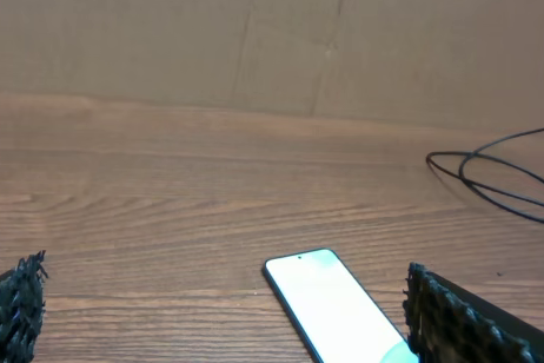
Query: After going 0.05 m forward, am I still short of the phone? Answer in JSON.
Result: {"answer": true}
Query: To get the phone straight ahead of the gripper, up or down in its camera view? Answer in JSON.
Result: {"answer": "down"}
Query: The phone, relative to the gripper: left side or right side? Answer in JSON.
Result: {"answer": "right"}
